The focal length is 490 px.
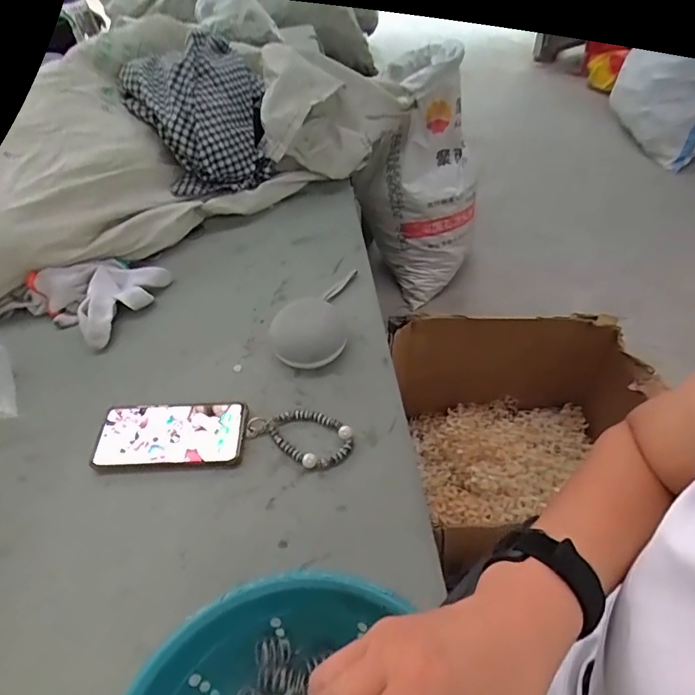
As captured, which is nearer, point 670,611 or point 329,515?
point 670,611

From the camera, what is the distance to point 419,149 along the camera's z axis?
1.35 meters

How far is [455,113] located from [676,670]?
1.33m

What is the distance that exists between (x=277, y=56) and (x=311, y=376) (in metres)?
0.54

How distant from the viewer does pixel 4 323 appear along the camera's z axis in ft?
2.32

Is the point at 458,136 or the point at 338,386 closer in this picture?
the point at 338,386

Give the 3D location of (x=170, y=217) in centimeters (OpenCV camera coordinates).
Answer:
(-28.0, -20.5, 77.7)

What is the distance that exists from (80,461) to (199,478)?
0.14 metres

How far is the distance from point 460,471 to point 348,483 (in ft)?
2.30

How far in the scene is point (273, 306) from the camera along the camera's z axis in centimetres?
70.9

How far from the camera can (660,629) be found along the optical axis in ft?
0.79

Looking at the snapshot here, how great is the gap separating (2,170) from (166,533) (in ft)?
1.82

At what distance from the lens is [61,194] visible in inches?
25.77

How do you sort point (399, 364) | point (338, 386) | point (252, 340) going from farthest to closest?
1. point (399, 364)
2. point (252, 340)
3. point (338, 386)

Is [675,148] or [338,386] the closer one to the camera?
[338,386]

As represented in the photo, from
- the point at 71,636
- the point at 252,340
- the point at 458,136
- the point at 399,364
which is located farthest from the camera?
the point at 458,136

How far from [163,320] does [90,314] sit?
0.09 metres

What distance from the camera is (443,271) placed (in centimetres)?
154.4

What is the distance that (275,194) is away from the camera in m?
0.85

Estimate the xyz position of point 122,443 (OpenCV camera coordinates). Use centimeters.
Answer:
(-25.3, 10.8, 55.5)

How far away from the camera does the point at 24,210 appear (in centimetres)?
63.7

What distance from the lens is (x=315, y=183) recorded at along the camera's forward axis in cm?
87.7

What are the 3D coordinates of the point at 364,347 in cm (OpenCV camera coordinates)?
(2.2, 0.0, 64.1)
